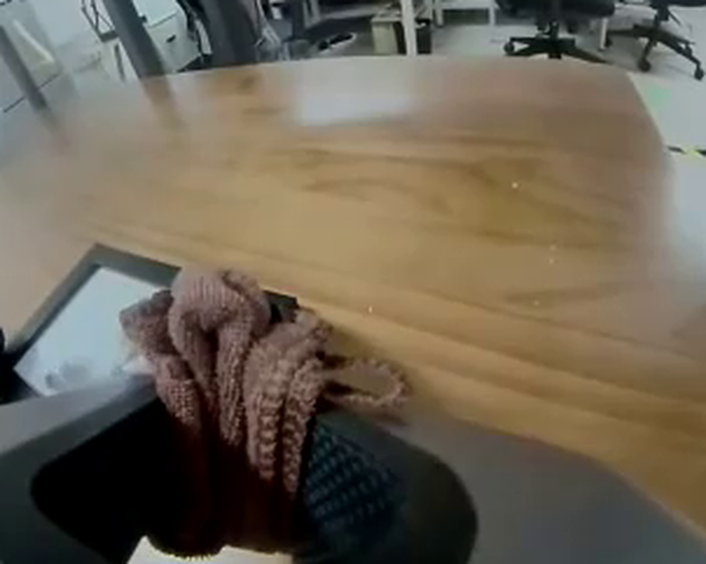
> Okay, how far behind the cloth seen at [239, 373] does pixel [118, 305] sit?
Roughly 81 millimetres.
> Given pixel [155, 193] and pixel [132, 155], return the one closer to the camera.
The closer one is pixel [155, 193].
> Which object has the greater depth, pixel [344, 76] or pixel [419, 396]?
Pixel [344, 76], I'd say.
> How far is pixel [125, 113] from me, looking through this camera?
375 millimetres or so.
> How far from pixel [132, 155] is the cloth seen at [239, 373]?
Straight line: 319 millimetres.
